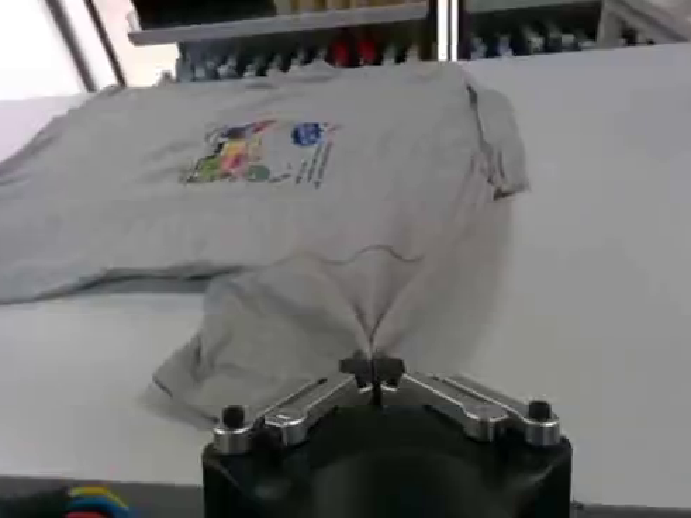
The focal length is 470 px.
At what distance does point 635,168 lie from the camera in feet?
1.285

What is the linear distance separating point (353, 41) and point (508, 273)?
131.8 centimetres

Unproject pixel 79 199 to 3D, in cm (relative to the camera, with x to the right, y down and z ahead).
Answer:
(-26.3, -5.9, 46.7)

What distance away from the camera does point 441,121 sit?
1.646 ft

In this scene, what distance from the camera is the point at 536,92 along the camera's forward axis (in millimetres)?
537

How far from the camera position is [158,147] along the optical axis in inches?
21.35

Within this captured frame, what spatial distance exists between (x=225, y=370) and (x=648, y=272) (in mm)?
271

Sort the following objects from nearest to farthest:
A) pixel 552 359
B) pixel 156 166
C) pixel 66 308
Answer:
pixel 552 359 < pixel 66 308 < pixel 156 166

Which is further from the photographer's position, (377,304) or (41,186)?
(41,186)

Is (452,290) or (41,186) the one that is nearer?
(452,290)

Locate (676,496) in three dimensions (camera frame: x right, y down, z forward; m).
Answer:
(0.142, 0.101, 0.191)

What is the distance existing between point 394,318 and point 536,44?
1.275 m

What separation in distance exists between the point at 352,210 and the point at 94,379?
220 millimetres

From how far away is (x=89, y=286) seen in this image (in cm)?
36.1

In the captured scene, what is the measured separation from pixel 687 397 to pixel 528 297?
0.097m

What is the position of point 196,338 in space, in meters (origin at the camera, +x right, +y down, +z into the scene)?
(-0.090, 0.048, 0.284)

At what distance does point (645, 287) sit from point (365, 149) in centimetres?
28.1

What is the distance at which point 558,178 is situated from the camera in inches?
15.47

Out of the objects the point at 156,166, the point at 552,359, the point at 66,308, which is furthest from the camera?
the point at 156,166

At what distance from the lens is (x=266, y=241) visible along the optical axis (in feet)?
1.211

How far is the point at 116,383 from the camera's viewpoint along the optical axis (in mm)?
282

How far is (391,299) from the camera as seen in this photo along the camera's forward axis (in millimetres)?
304

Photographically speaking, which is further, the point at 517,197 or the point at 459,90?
the point at 459,90
